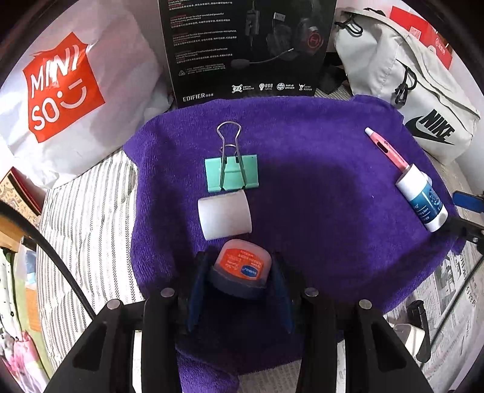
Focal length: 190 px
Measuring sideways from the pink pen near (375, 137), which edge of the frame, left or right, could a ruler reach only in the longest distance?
left

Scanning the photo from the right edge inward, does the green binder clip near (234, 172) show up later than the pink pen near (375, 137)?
yes

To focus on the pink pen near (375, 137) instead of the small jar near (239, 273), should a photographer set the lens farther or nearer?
farther

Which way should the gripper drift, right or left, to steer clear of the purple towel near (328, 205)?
left

